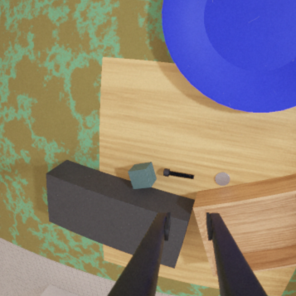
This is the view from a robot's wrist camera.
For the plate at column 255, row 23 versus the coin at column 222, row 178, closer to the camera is the plate.
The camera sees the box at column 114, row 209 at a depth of 38.0 centimetres.
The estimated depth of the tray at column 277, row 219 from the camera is 36.7 centimetres.
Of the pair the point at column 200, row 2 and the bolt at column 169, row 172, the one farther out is the bolt at column 169, row 172.
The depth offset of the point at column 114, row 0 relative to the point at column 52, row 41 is -5.2 centimetres.
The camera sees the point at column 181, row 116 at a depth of 36.7 centimetres.
